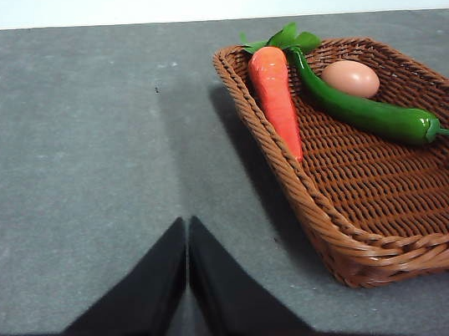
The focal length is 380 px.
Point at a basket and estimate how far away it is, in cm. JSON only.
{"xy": [349, 185], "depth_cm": 30.4}
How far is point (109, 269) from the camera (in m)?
0.255
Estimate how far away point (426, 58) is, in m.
0.554
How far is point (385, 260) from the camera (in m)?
0.182
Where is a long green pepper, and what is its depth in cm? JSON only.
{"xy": [365, 112], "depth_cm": 35.5}
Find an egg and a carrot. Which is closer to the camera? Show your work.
Egg: at (350, 78), depth: about 39.8 cm
Carrot: at (276, 98), depth: about 35.0 cm
Compare the depths: 35.0 < 39.8
Closer to the camera: carrot
